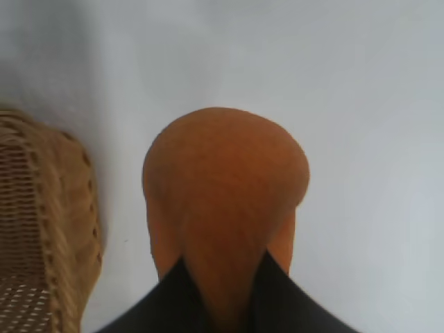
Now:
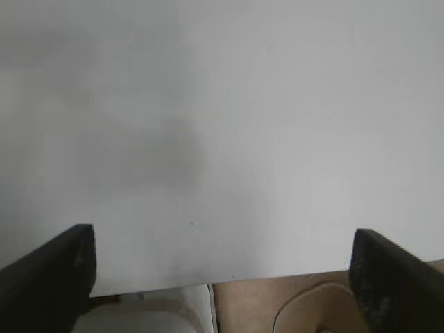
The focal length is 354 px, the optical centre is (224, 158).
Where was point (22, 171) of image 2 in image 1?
out of view
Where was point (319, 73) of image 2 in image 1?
out of view
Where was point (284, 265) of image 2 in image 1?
out of view
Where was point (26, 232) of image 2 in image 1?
out of view
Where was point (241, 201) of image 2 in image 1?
out of view
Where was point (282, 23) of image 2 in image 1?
out of view
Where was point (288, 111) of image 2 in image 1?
out of view
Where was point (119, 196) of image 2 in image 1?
out of view
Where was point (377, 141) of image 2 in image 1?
out of view
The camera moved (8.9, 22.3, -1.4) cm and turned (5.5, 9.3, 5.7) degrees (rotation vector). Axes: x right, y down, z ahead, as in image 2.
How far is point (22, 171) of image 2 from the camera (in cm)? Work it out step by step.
Match in image 1: out of view, so can't triangulate
Depth ≈ 30.8 cm
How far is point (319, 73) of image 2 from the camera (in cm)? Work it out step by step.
Match in image 1: out of view, so can't triangulate
Depth ≈ 31.1 cm
